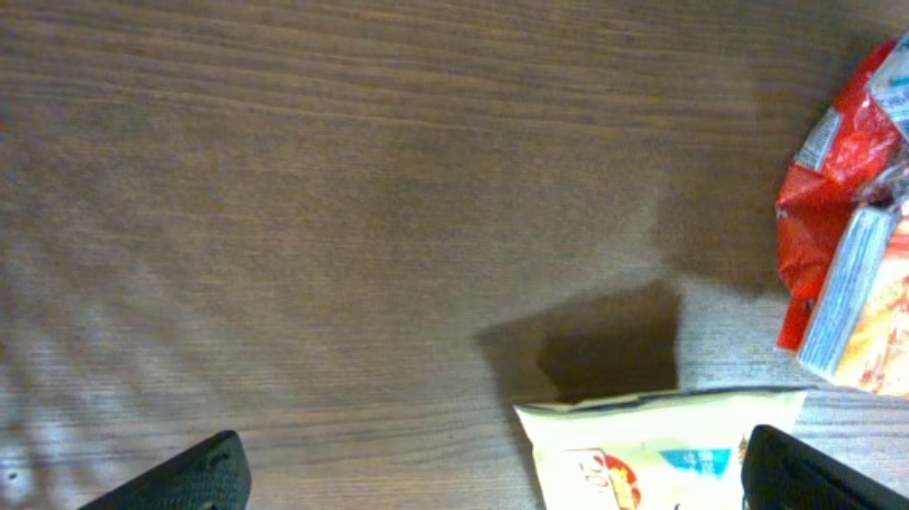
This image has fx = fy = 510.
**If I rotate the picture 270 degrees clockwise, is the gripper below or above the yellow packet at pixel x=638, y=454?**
below

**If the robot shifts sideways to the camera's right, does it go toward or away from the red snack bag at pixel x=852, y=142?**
toward

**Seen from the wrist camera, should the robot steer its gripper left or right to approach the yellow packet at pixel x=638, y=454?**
right

